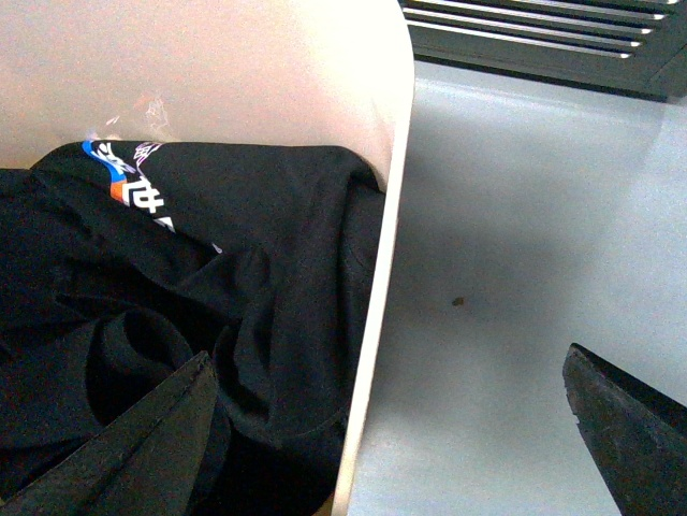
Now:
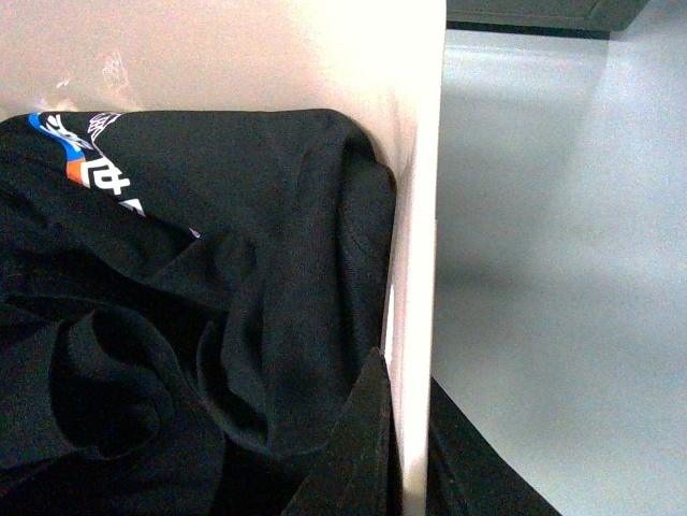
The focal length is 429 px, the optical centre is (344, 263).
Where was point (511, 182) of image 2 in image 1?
[552, 239]
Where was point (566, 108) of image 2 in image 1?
[616, 168]
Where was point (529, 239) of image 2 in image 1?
[565, 298]
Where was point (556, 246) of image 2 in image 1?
[592, 309]
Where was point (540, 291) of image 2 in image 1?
[571, 353]
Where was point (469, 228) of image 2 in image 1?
[505, 281]
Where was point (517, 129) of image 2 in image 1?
[564, 186]
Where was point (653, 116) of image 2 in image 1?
out of view
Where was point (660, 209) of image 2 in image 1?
out of view
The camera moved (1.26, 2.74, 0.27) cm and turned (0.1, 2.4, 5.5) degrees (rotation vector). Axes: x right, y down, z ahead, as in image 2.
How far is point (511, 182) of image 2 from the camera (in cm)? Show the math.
Match in image 1: (552, 239)
Lens distortion: small
Corrected for the turn = (552, 239) rotated by (-0.1, -2.4, -5.5) degrees = (527, 222)
Shift in y = 222 - 182 = 40 px
Pixels from centre = 222 - 263 = -41 px
Depth = (focal length * move down - pixels from centre * move ahead) / shift = (429 * 2.74 - (-41) * 0.27) / 40 = (1175.46 - (-11.07)) / 40 = 1186.53 / 40 = 29.7 cm
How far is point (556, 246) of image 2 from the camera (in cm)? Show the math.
Match in image 1: (592, 309)
Lens distortion: small
Corrected for the turn = (592, 309) rotated by (-0.1, -2.4, -5.5) degrees = (572, 286)
Shift in y = 286 - 246 = 40 px
Pixels from centre = 286 - 263 = 23 px
Depth = (focal length * move down - pixels from centre * move ahead) / shift = (429 * 2.74 - 23 * 0.27) / 40 = (1175.46 - 6.21) / 40 = 1169.25 / 40 = 29.2 cm
